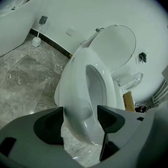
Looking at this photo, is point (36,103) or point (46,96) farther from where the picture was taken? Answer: point (46,96)
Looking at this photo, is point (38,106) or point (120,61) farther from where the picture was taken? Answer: point (120,61)
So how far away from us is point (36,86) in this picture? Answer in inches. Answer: 12.9
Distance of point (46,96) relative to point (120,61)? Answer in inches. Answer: 28.8
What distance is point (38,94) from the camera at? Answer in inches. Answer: 12.9
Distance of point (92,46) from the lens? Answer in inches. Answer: 12.0
